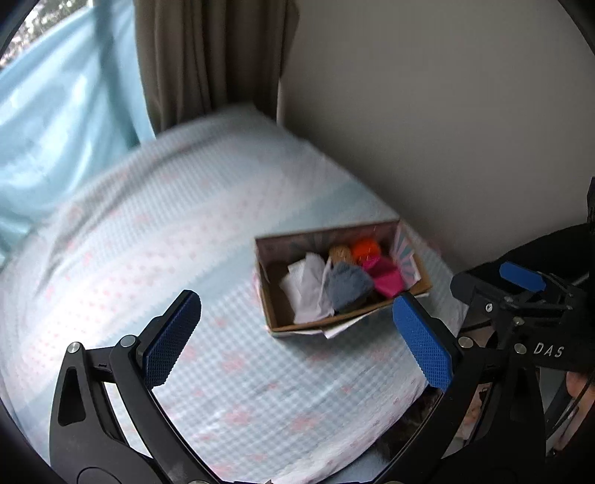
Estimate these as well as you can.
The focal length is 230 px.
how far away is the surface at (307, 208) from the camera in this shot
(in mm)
Maybe 631 mm.
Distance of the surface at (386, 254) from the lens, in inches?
It's roughly 20.5 in from the lens.
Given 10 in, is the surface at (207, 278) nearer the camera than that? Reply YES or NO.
NO
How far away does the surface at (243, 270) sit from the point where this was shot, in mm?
It's roughly 515 mm from the lens.
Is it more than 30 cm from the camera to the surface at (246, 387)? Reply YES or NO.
YES
